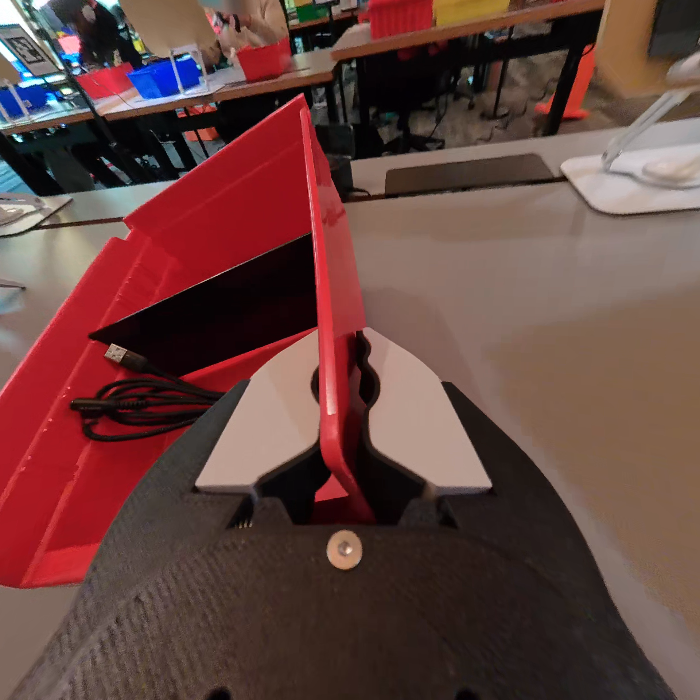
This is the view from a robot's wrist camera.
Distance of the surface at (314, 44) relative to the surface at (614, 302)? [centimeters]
413.7
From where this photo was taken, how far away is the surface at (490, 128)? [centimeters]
247.0
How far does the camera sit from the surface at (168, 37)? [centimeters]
131.9
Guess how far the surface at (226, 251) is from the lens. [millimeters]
313
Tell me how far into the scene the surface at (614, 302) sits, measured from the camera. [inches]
11.1
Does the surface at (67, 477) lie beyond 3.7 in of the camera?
yes
